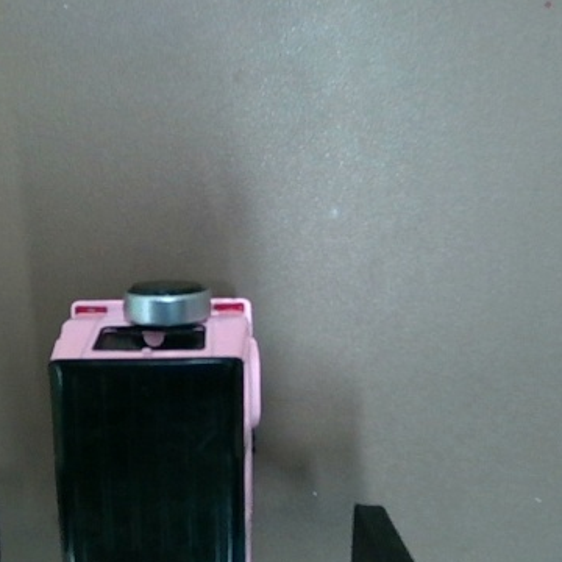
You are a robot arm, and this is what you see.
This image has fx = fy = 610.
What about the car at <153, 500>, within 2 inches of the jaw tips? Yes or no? yes
